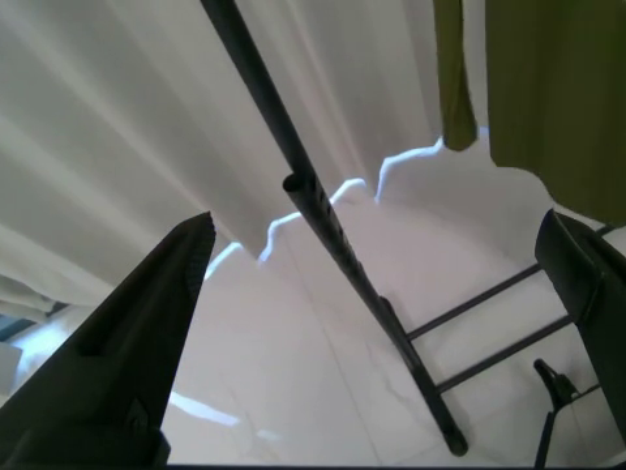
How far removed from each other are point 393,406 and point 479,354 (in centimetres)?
23.3

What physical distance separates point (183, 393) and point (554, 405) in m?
0.918

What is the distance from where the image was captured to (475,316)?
1.002 meters

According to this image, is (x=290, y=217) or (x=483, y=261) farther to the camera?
(x=290, y=217)

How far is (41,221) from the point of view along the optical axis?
3.448 feet

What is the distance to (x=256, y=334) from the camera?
1192mm

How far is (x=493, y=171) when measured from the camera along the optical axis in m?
1.191

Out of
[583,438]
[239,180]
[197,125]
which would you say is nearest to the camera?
[583,438]

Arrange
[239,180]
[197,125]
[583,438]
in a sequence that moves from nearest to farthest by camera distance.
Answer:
[583,438] → [197,125] → [239,180]

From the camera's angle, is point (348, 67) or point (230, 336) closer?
point (348, 67)

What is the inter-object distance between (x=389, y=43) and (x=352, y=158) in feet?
1.058

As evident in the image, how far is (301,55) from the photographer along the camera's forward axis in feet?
3.137

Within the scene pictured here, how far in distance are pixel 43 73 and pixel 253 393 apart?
0.843 metres

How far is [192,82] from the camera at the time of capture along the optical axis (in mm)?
941

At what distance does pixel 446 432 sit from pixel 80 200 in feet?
3.299

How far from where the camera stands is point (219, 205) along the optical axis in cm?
116.6

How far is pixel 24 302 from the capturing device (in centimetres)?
130.2

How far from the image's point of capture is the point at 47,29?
76.2 cm

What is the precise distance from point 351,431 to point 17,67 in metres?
0.998

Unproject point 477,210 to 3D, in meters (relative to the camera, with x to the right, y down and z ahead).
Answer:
(0.459, -0.067, 1.149)

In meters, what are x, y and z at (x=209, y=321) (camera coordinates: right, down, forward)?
(-0.301, 0.255, 1.265)

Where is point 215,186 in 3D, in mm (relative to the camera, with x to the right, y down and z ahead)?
(-254, -129, 1141)
